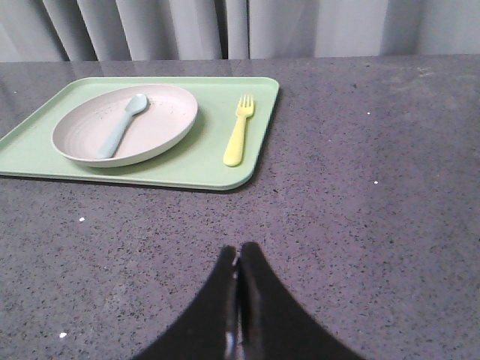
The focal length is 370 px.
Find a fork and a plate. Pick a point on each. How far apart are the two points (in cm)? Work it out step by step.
Fork: at (234, 151), depth ≈ 45.1 cm
Plate: at (157, 129), depth ≈ 51.5 cm
Offset across the image ≈ 11.3 cm
Depth offset = 51.5 − 45.1 = 6.4 cm
Distance = √(offset across the image² + depth offset²) = √(11.3² + 6.4²) = 13.0 cm
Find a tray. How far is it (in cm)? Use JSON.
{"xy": [192, 165], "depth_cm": 44.9}
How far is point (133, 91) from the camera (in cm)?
58.3
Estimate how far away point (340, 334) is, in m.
0.27
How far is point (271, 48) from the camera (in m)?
0.68
